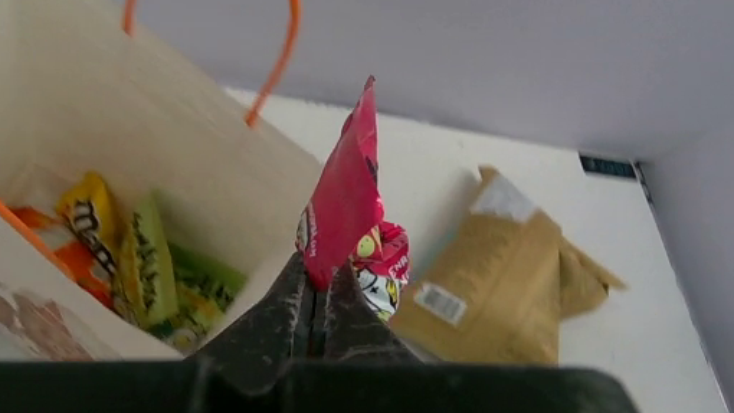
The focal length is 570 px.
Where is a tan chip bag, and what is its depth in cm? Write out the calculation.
Pixel: (491, 301)
Endpoints: (443, 248), (557, 350)
Size in pixels = sqrt((557 - 443)**2 + (350 - 248)**2) = 153 px
True size ~ 13.7 cm
Depth = focal length * true size / size in pixels = 570 * 13.7 / 153 = 51.0 cm
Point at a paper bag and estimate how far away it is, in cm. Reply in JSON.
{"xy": [46, 88], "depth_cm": 33.2}
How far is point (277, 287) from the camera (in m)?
0.119
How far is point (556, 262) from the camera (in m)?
0.523
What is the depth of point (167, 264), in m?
0.381
